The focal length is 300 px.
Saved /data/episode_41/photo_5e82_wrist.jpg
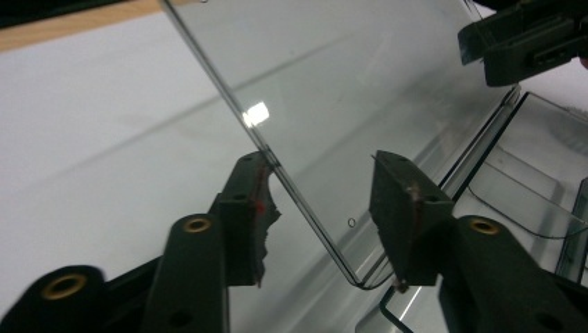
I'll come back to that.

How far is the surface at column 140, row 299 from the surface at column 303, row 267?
9.4 centimetres.
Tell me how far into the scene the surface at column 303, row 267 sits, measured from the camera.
14.6 centimetres.
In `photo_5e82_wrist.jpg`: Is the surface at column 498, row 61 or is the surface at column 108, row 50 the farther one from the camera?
The surface at column 108, row 50.
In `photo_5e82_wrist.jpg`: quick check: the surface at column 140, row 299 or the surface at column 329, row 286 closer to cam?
The surface at column 140, row 299.
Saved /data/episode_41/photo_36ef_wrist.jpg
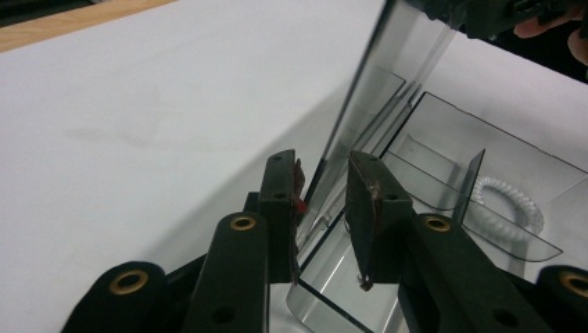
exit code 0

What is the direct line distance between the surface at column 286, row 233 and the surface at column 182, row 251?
11.5 centimetres.
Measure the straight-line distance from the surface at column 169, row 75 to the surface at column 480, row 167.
27.2 centimetres.
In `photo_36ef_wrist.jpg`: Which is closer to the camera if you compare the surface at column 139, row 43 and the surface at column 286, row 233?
The surface at column 286, row 233.
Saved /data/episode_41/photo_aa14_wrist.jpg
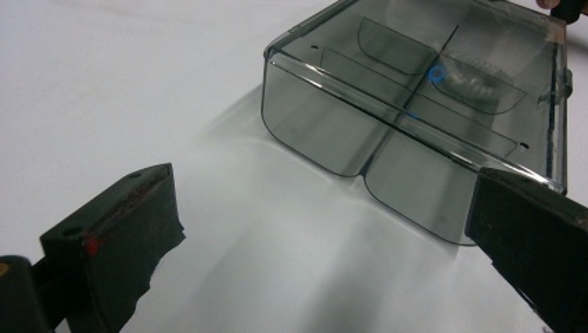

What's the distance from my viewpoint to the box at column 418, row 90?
21.4 centimetres.
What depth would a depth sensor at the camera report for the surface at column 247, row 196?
14.1 centimetres.
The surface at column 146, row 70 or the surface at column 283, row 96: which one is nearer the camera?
The surface at column 283, row 96.
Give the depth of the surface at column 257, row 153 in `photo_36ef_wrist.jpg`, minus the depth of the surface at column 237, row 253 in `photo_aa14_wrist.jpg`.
10.0 centimetres.
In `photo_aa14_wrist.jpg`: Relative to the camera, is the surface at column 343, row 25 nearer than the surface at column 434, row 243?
No.
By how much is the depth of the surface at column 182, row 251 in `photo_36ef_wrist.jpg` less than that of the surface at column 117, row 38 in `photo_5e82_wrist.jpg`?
8.8 centimetres.
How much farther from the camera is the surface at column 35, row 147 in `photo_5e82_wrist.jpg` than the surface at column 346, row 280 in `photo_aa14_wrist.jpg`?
5.0 centimetres.
